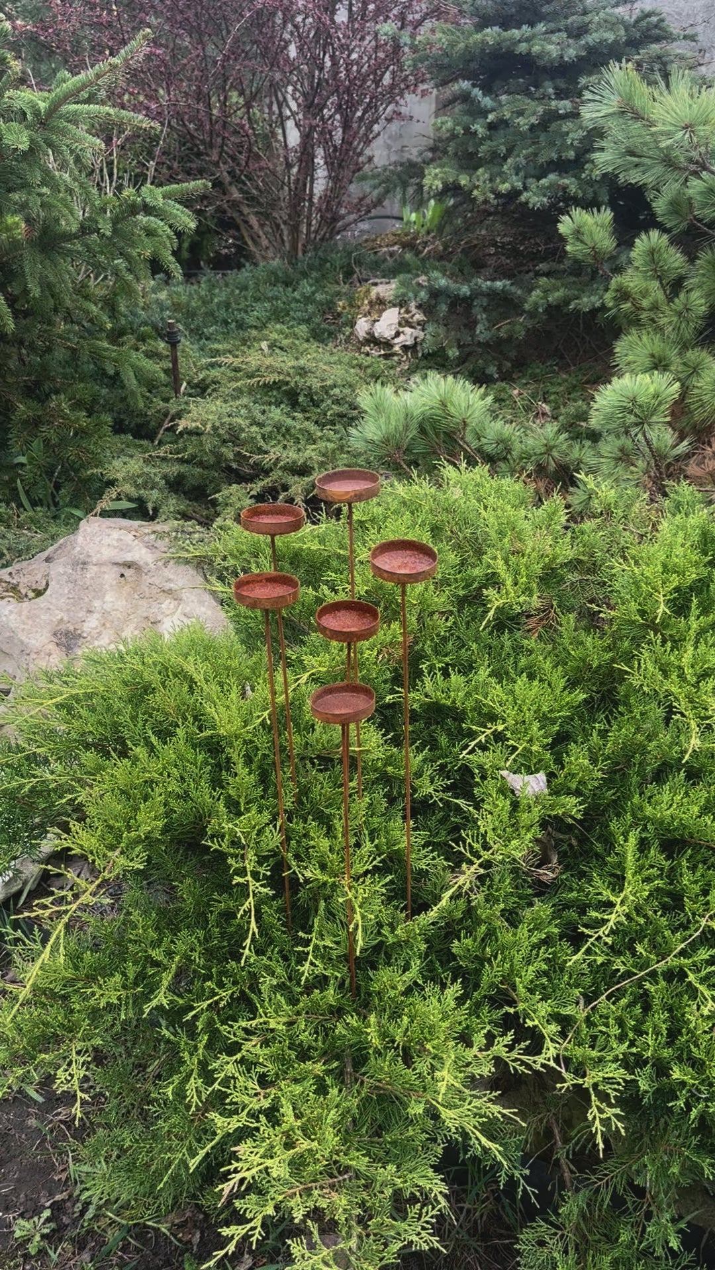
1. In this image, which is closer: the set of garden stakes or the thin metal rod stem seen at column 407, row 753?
the set of garden stakes
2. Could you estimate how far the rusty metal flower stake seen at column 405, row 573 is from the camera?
111.1 centimetres
